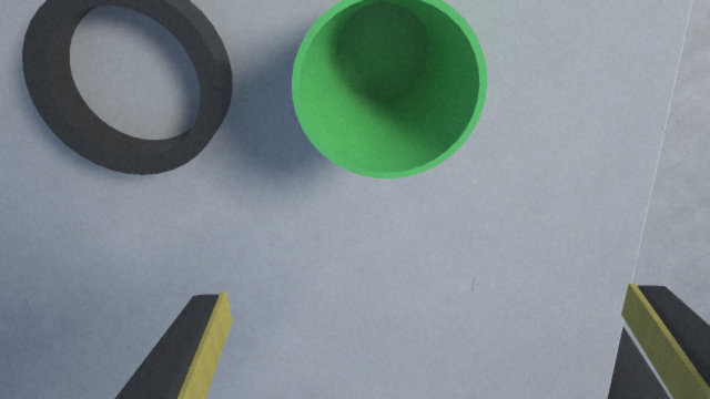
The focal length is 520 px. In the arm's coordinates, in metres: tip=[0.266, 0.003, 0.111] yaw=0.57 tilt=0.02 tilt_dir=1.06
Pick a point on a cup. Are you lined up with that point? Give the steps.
Cup: pixel (389, 85)
Going straight down, the gripper lands at: (396, 130)
Error right in the image ≈ 0.000 m
Error up in the image ≈ 0.011 m
Image right, in the arm's axes = (cos(yaw), sin(yaw)) = (cos(0.57), sin(0.57)) = (0.842, 0.540)
Image up, in the arm's axes = (-sin(yaw), cos(yaw)) = (-0.540, 0.842)
Move = error right × image right + error up × image up = 0.000 × (0.842, 0.540) + 0.011 × (-0.540, 0.842) = (-0.006, 0.009) m
New position = tip + move = (0.266, 0.003) + (-0.006, 0.009) = (0.260, 0.012) m
Distance to move = √((-0.006)² + 0.009²) = 0.011 m
Lined up (within 0.02 m)? 0.011 < 0.02, so yes
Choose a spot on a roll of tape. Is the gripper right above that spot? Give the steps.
Roll of tape: pixel (84, 123)
Going straight down, the gripper lands at: (396, 130)
Error right in the image ≈ -0.165 m
Error up in the image ≈ 0.000 m
Image right, in the arm's axes = (cos(yaw), sin(yaw)) = (cos(0.57), sin(0.57)) = (0.842, 0.540)
Image up, in the arm's axes = (-sin(yaw), cos(yaw)) = (-0.540, 0.842)
Move = error right × image right + error up × image up = -0.165 × (0.842, 0.540) + 0.000 × (-0.540, 0.842) = (-0.139, -0.089) m
New position = tip + move = (0.266, 0.003) + (-0.139, -0.089) = (0.127, -0.086) m
Distance to move = √((-0.139)² + (-0.089)²) = 0.165 m
Lined up (within 0.02 m)? 0.165 ≥ 0.02, so no
